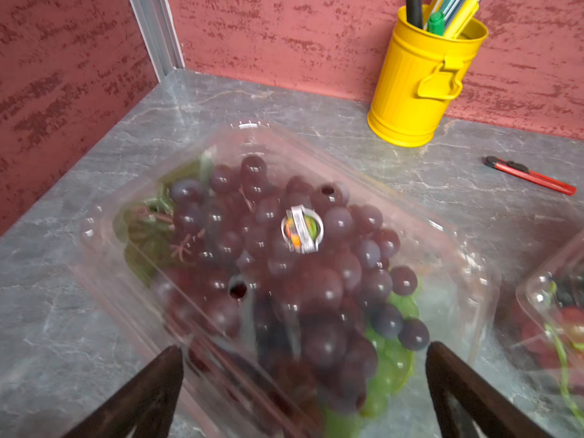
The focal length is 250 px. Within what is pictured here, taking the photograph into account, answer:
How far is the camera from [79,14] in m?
0.276

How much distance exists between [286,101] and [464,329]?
328 millimetres

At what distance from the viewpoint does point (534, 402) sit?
0.518 feet

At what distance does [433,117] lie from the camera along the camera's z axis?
0.279m

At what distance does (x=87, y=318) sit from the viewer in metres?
0.184

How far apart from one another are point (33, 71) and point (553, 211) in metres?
0.550

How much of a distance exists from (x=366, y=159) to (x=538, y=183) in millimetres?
206

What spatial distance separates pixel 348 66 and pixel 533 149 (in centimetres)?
27.8

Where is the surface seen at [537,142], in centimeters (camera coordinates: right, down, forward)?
(34.7, -10.2, 32.8)

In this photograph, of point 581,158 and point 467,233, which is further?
point 581,158

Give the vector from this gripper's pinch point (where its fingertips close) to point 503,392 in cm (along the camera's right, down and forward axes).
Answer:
(13.9, 6.1, 6.5)

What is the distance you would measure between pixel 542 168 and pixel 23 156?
1.912ft

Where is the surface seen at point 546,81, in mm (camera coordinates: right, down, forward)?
(352, -178, 319)

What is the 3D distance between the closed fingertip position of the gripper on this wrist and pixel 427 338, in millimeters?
105

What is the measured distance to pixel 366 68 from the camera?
357 mm

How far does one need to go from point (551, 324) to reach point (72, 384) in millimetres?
296

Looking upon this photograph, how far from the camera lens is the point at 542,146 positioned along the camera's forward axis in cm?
32.3

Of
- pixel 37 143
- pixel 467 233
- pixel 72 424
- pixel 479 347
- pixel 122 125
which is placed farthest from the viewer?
pixel 122 125

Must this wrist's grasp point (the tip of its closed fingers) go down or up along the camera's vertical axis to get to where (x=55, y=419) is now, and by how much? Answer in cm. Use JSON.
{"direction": "down", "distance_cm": 6.1}

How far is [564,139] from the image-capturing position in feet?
1.098

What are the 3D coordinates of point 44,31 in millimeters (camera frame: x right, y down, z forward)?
(-239, -170, 249)

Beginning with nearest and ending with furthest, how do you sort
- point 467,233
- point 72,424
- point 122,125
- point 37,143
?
1. point 72,424
2. point 467,233
3. point 37,143
4. point 122,125

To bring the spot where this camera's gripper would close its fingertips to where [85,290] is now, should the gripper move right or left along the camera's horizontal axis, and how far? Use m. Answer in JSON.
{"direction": "left", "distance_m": 0.162}

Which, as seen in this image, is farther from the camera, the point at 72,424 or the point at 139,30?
the point at 139,30

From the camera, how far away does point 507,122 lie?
1.225 feet

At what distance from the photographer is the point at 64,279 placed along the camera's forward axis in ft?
0.656

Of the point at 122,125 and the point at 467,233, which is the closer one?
the point at 467,233
